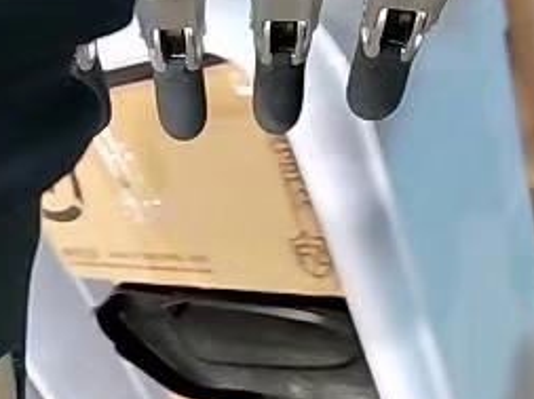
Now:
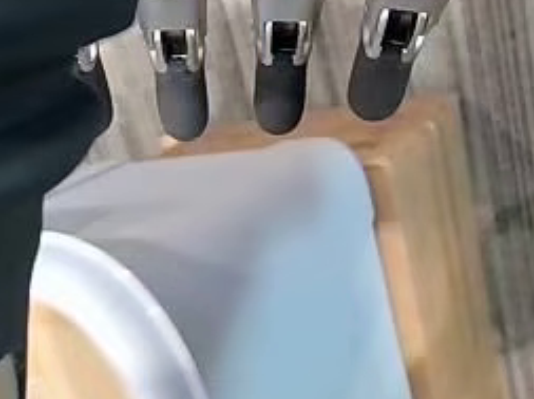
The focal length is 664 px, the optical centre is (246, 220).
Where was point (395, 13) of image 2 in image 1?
on the gripper
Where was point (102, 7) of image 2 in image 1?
on the gripper
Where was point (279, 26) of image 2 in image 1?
on the gripper
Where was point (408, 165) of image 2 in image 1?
out of view
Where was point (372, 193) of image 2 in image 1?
out of view
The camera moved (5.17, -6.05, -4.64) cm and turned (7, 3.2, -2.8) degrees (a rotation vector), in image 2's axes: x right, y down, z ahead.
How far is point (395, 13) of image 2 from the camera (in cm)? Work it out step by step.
Same point in image 1: it moves with the camera, so can't triangulate
Depth by eye ≈ 14.3 cm
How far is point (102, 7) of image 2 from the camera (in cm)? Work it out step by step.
Same point in image 1: it moves with the camera, so can't triangulate
Depth by eye ≈ 6.4 cm
